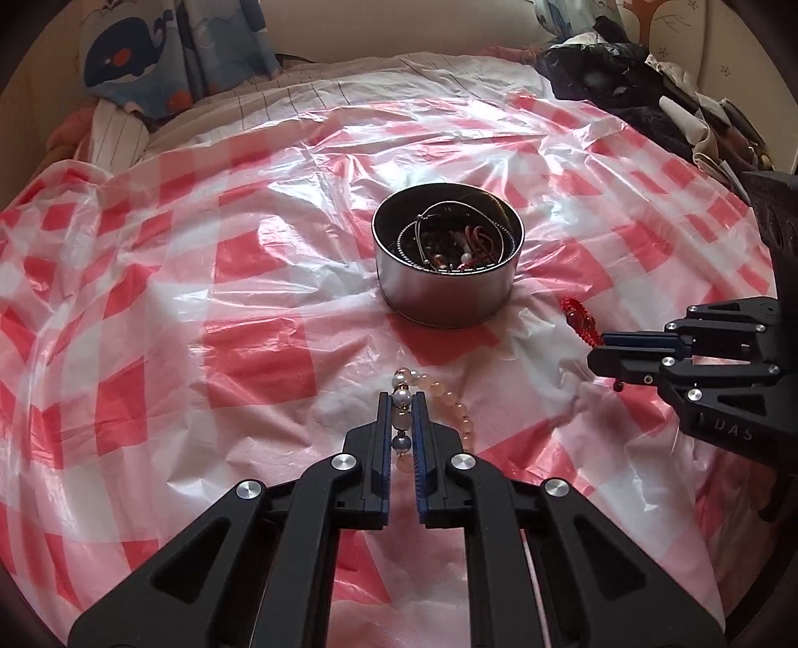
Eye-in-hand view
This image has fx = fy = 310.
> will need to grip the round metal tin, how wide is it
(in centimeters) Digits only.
9.0
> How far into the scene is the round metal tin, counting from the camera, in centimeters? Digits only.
17.2
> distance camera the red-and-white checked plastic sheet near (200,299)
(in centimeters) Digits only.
16.4
